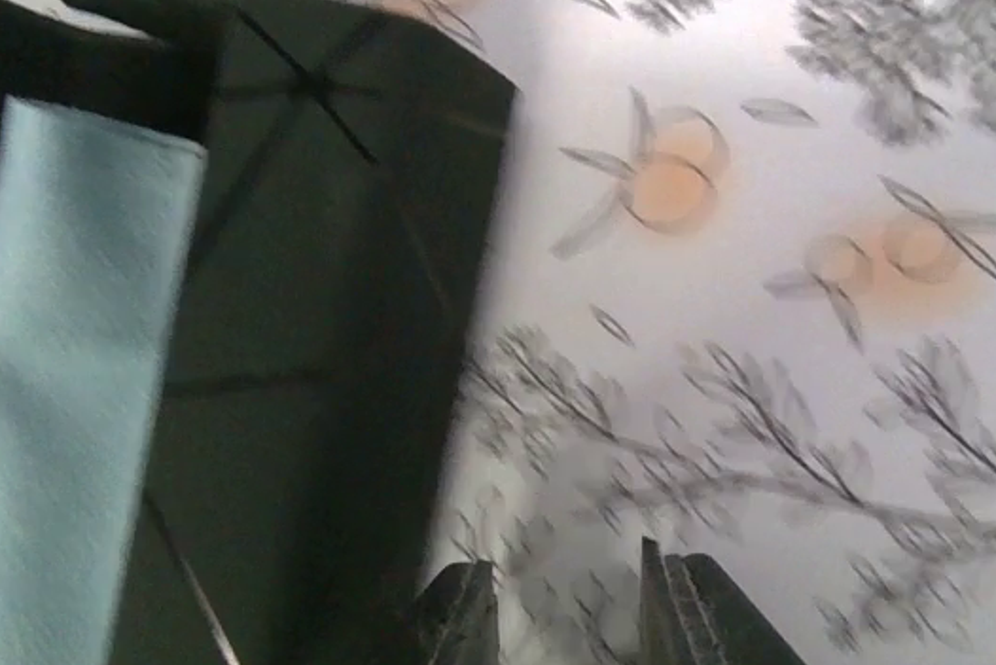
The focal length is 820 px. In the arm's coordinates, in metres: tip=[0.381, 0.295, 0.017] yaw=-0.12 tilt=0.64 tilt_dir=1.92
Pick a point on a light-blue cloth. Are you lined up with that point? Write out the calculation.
Light-blue cloth: pixel (72, 281)
Going straight down, the gripper lands at: (601, 597)
Offset right in the image ~ -0.061 m
Offset up in the image ~ 0.040 m
Image right, in the arm's axes = (cos(yaw), sin(yaw)) = (cos(-0.12), sin(-0.12)) = (0.993, -0.120)
Image up, in the arm's axes = (-sin(yaw), cos(yaw)) = (0.120, 0.993)
Move = offset right * image right + offset up * image up = -0.061 * (0.993, -0.120) + 0.040 * (0.120, 0.993) = (-0.056, 0.047) m
Target = tip + move = (0.381, 0.295) + (-0.056, 0.047) = (0.325, 0.342) m
Distance to move = sqrt((-0.056)**2 + 0.047**2) = 0.073 m
Lined up (within 0.02 m)? 0.073 >= 0.02, so no
